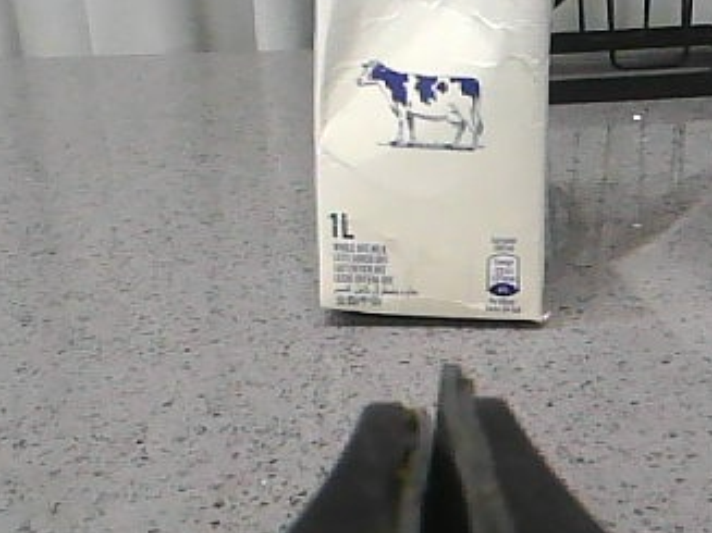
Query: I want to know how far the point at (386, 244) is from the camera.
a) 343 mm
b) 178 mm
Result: a
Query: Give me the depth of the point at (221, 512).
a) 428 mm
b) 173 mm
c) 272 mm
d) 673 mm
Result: c
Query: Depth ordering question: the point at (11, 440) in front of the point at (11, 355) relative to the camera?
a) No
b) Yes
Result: b
